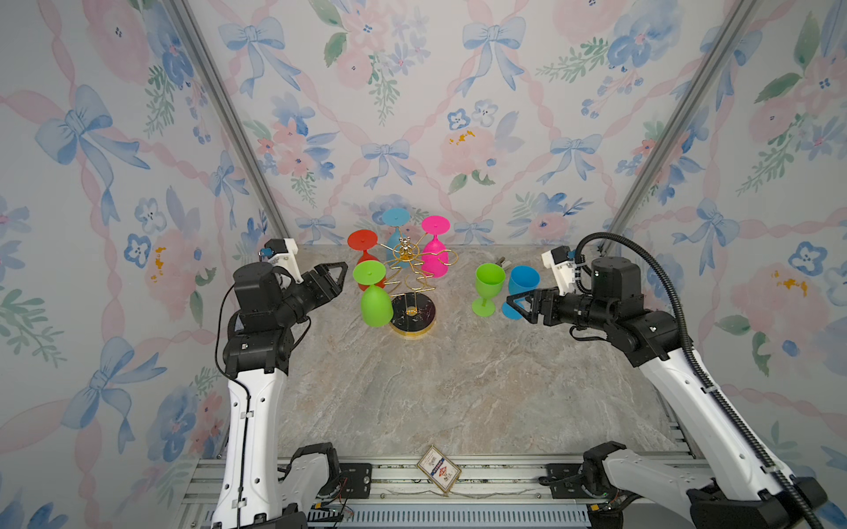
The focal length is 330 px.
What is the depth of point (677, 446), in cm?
81.2
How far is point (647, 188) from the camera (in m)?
1.033
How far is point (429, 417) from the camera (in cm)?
85.2
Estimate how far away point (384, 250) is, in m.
0.823
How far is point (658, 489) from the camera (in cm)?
52.9
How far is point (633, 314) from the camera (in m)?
0.524
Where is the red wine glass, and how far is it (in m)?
(364, 240), 0.827 m
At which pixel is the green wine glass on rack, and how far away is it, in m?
(376, 306), 0.818 m
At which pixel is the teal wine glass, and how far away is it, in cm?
(395, 218), 88.1 cm
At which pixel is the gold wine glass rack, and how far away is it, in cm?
(413, 311), 102.4 cm
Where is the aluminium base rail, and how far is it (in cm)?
(493, 493), 74.4 cm
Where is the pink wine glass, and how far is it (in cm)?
(436, 254), 80.7 cm
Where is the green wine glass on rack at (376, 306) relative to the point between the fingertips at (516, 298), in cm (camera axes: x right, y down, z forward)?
-31.5, 2.6, 12.3
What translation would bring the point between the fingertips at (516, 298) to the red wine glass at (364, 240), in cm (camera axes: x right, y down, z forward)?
-34.8, -13.9, 13.2
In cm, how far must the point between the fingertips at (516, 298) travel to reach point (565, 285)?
10.9
